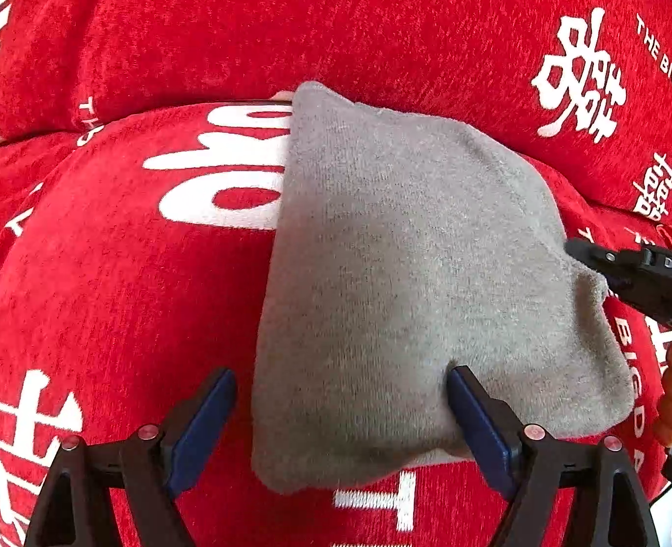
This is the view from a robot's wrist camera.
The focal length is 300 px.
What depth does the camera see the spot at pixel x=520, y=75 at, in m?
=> It's roughly 0.224 meters from the lens.
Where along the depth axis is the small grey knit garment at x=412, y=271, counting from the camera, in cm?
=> Looks like 13.7 centimeters.
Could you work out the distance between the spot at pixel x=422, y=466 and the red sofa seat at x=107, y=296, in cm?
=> Approximately 19.1 centimeters.
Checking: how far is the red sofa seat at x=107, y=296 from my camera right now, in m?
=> Approximately 0.139 meters.
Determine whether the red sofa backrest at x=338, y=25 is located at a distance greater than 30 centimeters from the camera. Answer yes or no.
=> No
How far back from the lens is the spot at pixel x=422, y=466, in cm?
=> 11.9 centimeters or so.
